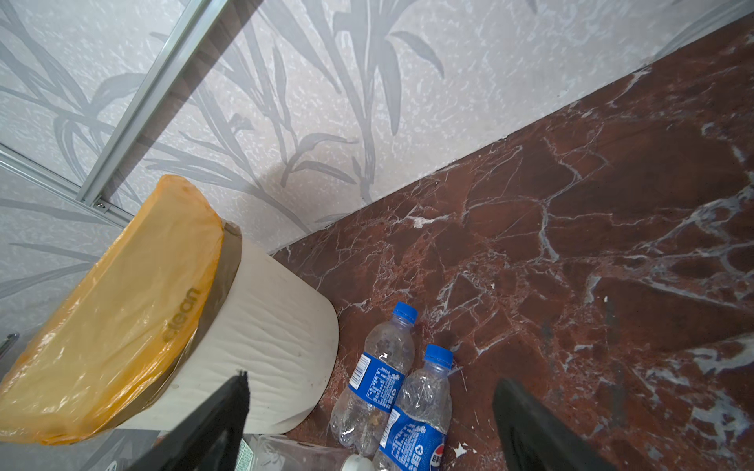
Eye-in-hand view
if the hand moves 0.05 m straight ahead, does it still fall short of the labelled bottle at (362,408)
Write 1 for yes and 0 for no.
1
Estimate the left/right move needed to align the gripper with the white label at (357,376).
left: 0.008 m
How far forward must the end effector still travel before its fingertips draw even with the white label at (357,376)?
0.144 m
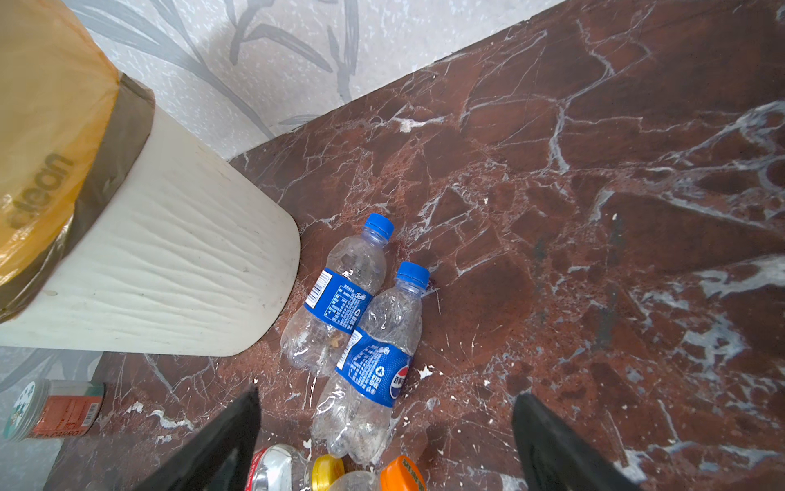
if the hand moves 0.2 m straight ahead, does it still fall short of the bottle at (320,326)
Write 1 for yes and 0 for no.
0
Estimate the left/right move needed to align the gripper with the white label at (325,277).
left: 0.052 m
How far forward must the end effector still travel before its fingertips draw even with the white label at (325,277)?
0.165 m
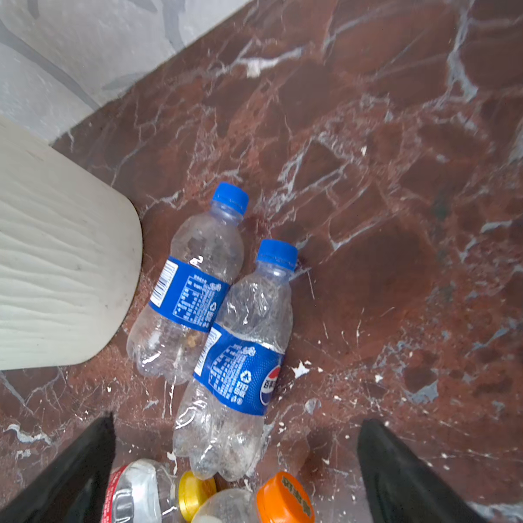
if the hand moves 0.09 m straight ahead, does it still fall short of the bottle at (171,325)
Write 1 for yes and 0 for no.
1
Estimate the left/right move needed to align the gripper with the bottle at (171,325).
left: 0.043 m
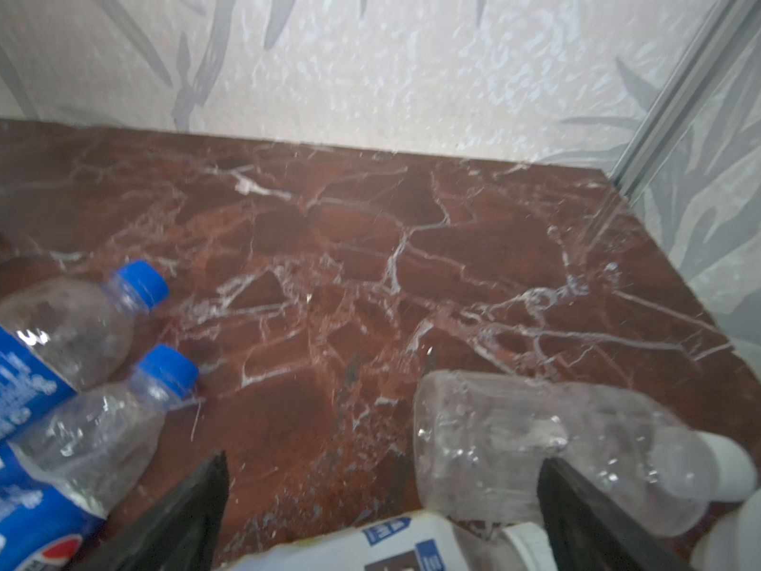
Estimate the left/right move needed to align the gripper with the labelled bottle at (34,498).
left: 0.135 m
